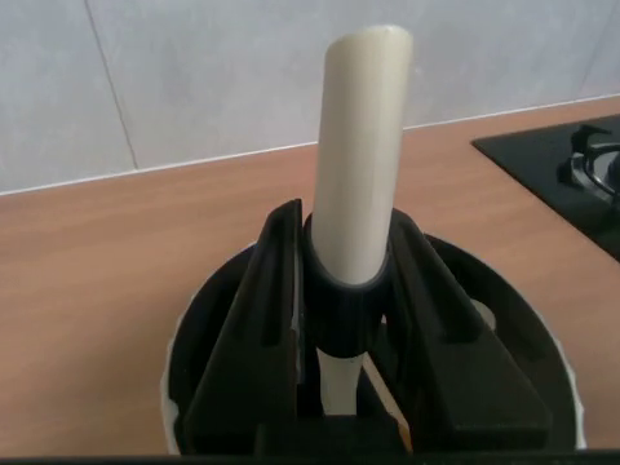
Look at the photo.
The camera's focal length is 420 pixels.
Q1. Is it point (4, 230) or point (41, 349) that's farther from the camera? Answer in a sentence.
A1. Between point (4, 230) and point (41, 349), the more distant from the lens is point (4, 230).

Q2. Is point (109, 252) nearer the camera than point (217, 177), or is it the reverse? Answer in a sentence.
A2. Point (109, 252) and point (217, 177) differ in depth, and the closer of them is point (109, 252).

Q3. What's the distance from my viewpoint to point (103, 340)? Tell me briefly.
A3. The image puts point (103, 340) at a depth of 388 millimeters.

